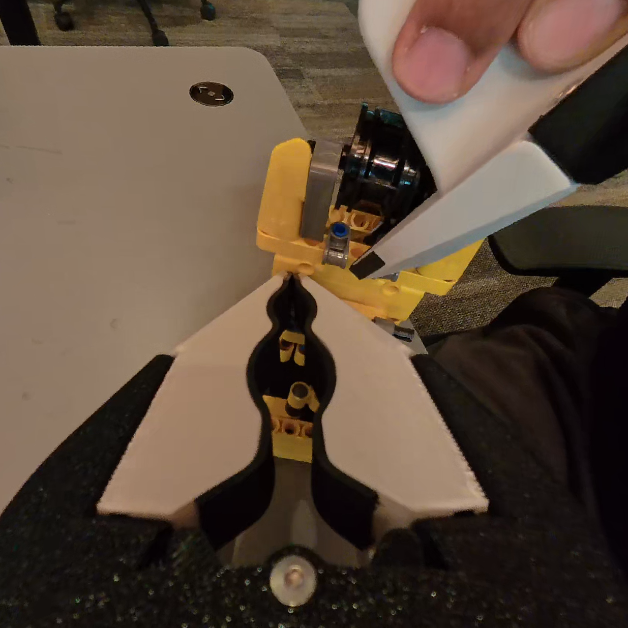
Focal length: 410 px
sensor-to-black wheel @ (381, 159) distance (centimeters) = 11.8
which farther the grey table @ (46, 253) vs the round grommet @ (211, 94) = round grommet
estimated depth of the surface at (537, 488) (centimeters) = 6.9
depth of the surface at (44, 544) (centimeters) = 5.7
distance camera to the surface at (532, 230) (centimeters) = 45.2
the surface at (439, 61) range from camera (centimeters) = 8.1
